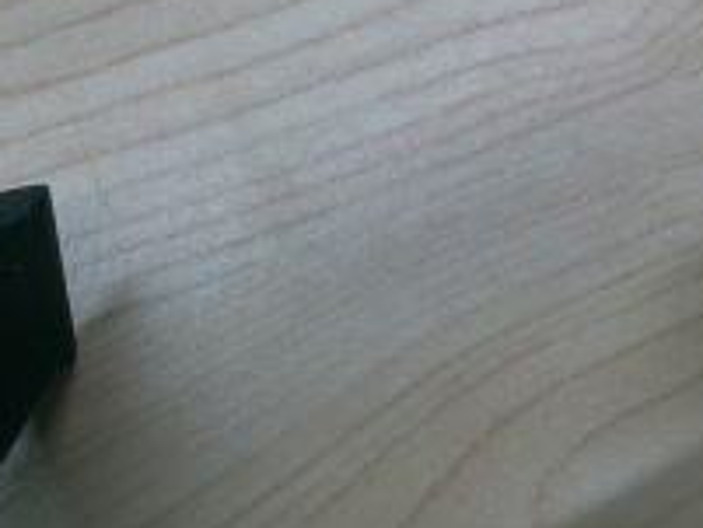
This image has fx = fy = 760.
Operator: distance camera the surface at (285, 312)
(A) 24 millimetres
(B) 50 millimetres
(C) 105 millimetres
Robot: (C)
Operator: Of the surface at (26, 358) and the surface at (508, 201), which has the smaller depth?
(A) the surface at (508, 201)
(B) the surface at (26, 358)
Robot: (B)
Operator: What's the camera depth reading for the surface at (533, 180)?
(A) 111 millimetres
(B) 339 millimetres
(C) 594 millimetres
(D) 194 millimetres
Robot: (A)
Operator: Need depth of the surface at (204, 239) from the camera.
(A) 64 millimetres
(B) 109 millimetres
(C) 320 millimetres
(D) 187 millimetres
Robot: (B)
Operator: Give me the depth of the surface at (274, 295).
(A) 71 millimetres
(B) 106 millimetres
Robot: (B)
